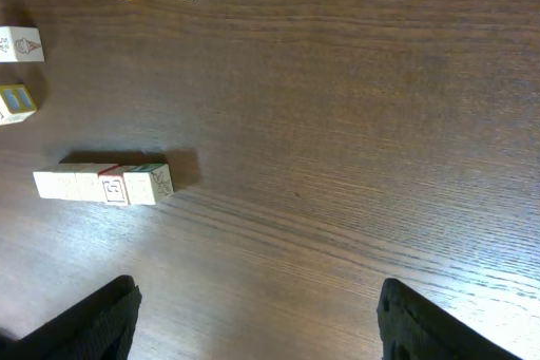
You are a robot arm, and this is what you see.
Q: What's the z-distance of the pale block at (17,41) from the camera in mm?
A: ~311 mm.
Q: Robot, how far up or down in your own frame do you need to shift to line up with the pale block at (17,41) in mm?
A: 48 mm up.
Q: lateral offset of the pale block at (17,41) from the gripper fingers in mm?
A: 222 mm left.
